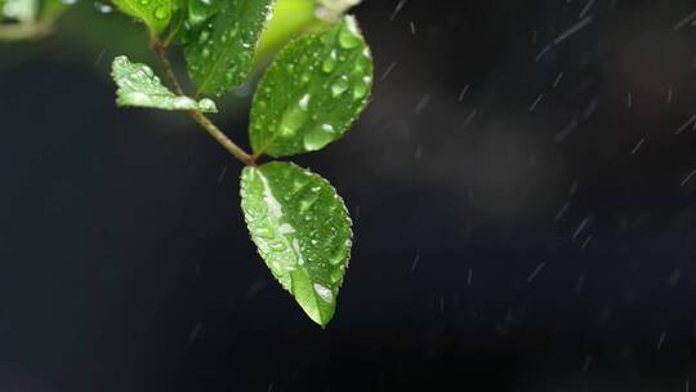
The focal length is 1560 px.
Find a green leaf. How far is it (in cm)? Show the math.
Position in the image: (299, 232)
Edges: (270, 163), (333, 315)
Span in pixels = √((333 - 270)² + (315 - 163)²) = 165 px
Real span ≈ 3.6 cm
Depth = focal length × real span / span in pixels = 1560 × 3.6 / 165 = 34.0 cm
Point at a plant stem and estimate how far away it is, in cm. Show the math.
Position in the image: (199, 114)
Edges: (151, 43), (249, 165)
Span in pixels = √((249 - 151)² + (165 - 43)²) = 156 px
Real span ≈ 3.7 cm
Depth = focal length × real span / span in pixels = 1560 × 3.7 / 156 = 37.0 cm
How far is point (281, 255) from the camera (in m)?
0.339
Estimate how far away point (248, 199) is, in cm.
35.6
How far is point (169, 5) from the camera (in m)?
0.359
